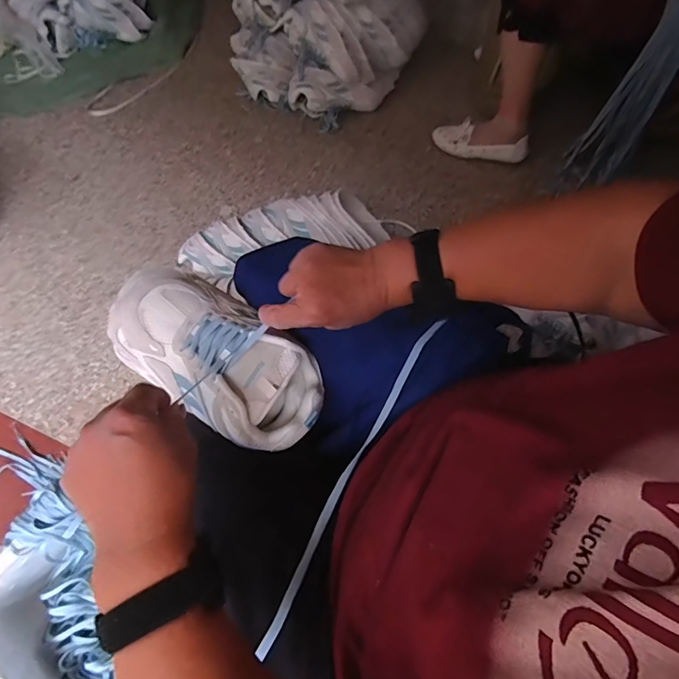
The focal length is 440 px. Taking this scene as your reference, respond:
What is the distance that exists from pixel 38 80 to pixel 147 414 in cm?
148.9

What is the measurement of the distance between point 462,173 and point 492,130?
0.127 meters

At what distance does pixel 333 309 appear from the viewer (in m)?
0.375

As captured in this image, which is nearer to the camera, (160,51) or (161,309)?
(161,309)

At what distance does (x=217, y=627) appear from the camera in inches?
9.98

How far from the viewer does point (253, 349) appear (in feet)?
1.401

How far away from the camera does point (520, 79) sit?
101.3 cm

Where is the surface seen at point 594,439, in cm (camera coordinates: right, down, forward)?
(13.4, 5.3, 23.4)

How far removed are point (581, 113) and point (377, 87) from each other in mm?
512

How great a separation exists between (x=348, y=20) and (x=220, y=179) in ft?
1.638

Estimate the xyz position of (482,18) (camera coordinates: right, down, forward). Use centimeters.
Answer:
(42.0, -94.5, 130.6)

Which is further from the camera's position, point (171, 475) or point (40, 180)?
point (40, 180)

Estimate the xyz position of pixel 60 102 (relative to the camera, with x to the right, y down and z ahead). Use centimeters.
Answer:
(-79.6, -67.5, 126.6)

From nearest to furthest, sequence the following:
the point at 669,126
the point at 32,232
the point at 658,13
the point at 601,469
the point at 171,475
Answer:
1. the point at 601,469
2. the point at 171,475
3. the point at 658,13
4. the point at 669,126
5. the point at 32,232

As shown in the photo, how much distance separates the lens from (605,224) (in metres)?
0.294

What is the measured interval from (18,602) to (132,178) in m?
0.934

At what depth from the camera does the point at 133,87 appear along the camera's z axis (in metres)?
1.286

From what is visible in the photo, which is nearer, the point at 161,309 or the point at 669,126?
the point at 161,309

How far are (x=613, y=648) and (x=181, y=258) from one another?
0.938 m

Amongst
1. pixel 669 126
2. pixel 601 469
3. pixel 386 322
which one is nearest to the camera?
pixel 601 469

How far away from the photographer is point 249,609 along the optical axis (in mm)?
358

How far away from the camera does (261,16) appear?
115.1cm

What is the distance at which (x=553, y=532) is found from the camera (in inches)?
8.61
